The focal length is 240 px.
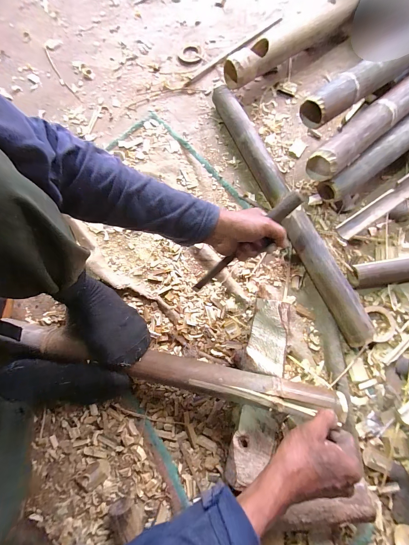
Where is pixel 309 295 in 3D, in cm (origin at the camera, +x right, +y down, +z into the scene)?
(22.7, 5.1, 51.1)

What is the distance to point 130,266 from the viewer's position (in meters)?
0.545

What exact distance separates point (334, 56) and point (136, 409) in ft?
3.273

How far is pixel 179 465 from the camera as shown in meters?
0.446

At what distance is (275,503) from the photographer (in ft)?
0.822

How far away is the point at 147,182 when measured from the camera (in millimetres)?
320

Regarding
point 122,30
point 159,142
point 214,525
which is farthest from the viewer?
point 122,30

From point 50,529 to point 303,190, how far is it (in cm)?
85.8

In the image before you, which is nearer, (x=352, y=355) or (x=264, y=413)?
(x=264, y=413)

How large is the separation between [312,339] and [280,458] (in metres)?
0.256

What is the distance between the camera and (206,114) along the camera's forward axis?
628 mm

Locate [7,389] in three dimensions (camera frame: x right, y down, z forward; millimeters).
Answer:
(-324, 193, 397)

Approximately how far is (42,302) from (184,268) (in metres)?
0.313

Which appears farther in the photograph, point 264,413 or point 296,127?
point 296,127

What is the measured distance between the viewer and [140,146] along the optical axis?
605 mm

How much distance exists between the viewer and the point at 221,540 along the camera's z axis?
0.235 m

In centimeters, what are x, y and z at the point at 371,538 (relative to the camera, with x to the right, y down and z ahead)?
(29.7, 47.4, 40.8)

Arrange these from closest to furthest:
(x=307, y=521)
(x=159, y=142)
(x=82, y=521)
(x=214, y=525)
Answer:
(x=214, y=525)
(x=307, y=521)
(x=82, y=521)
(x=159, y=142)

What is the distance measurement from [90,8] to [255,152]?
2.197 ft

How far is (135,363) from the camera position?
41.8 centimetres

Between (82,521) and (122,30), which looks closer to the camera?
(82,521)

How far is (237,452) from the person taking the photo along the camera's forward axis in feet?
1.328

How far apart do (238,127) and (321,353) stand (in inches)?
20.98
